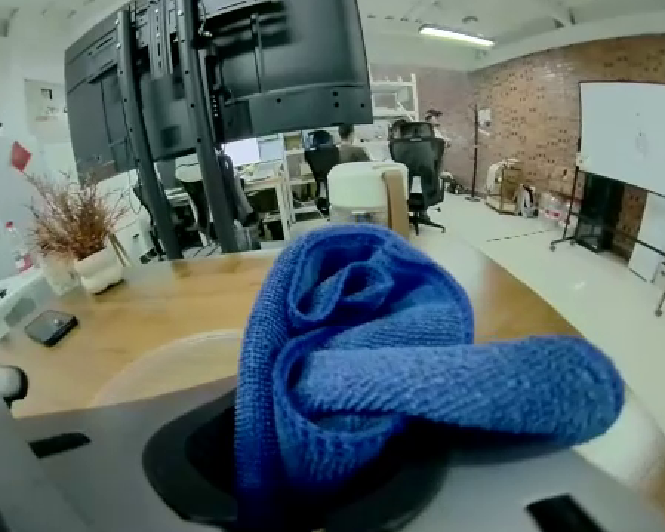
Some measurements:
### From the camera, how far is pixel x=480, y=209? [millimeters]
3085 millimeters

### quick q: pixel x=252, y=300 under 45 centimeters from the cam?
Yes

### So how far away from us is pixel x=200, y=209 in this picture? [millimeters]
1792 millimeters

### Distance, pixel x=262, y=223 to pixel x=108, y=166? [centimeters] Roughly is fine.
177 centimeters

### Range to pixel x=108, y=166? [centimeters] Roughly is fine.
54 centimeters

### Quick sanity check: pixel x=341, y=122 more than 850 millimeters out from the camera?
No

